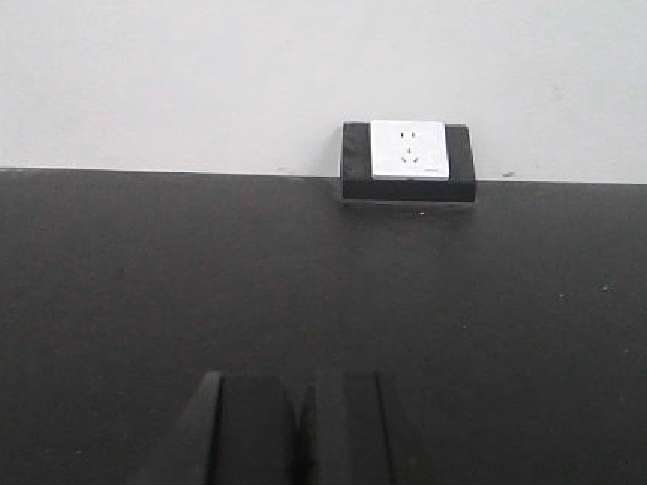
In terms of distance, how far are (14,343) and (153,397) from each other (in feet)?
0.391

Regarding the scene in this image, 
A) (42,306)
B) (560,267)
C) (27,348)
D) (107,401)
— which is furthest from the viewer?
(560,267)

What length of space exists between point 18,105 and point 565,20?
62.4 cm

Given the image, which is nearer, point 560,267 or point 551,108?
point 560,267

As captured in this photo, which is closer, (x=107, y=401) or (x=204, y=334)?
(x=107, y=401)

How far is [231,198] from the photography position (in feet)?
2.615

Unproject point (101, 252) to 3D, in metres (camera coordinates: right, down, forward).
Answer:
(-0.195, 0.009, 0.645)

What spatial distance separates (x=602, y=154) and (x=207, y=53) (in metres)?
0.475

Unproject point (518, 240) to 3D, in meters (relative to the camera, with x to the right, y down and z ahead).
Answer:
(0.185, -0.002, 0.711)

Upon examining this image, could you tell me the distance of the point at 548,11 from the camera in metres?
0.820

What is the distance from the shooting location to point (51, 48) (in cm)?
82.7

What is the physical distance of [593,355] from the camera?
1.689ft

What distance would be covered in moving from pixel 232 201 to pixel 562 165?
396 millimetres

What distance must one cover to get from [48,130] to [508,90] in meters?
0.535

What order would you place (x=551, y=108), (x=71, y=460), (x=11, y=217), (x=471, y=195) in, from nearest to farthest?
(x=71, y=460)
(x=11, y=217)
(x=471, y=195)
(x=551, y=108)

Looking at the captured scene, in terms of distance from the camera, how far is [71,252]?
0.643 m

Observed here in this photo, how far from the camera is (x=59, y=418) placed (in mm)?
419

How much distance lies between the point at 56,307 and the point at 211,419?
48.0 cm

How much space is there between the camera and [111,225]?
706 millimetres

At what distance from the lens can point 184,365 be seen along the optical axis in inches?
18.76

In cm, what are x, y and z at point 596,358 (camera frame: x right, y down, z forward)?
(18.4, 7.9, 51.1)

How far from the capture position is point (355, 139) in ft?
2.745

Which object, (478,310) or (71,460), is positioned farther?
(478,310)
